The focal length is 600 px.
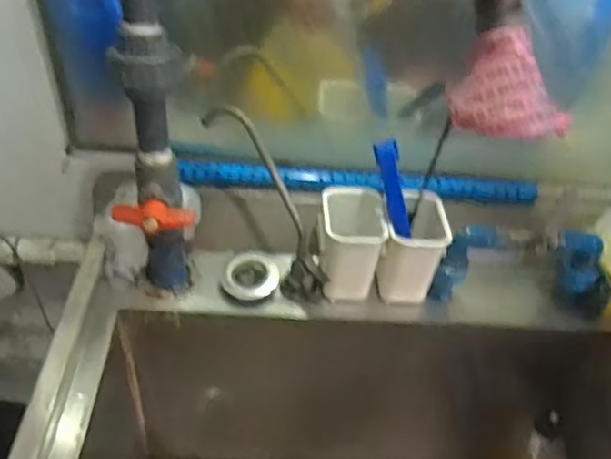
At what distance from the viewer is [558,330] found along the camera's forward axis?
0.766 m

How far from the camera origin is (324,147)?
79.2 centimetres

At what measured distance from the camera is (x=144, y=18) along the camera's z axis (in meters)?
0.555

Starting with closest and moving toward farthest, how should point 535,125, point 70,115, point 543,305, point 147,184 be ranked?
1. point 535,125
2. point 147,184
3. point 70,115
4. point 543,305

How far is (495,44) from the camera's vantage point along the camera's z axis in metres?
0.325

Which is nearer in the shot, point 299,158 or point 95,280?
point 95,280

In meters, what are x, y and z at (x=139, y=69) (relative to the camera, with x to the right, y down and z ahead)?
(-0.156, -0.150, 0.560)

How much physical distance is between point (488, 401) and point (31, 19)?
2.848ft

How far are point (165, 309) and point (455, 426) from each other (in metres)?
0.601

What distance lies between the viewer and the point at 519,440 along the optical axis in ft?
2.726

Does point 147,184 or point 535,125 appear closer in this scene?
point 535,125

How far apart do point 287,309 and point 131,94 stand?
1.031 feet

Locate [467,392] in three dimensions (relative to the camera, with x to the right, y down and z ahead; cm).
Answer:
(28.4, 28.4, 104.2)

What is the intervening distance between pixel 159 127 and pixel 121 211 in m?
0.096

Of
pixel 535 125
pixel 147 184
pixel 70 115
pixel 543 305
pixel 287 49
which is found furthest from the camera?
pixel 287 49

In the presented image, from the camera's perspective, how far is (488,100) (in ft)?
1.077

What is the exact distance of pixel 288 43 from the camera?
3.805 feet

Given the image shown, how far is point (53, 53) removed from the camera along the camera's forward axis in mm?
656

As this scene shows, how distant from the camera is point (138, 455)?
86.5cm

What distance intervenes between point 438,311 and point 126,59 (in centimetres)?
46.6

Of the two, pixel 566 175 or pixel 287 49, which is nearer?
pixel 566 175

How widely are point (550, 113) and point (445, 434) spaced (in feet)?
2.749

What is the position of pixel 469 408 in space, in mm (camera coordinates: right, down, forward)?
(282, 307, 1025)
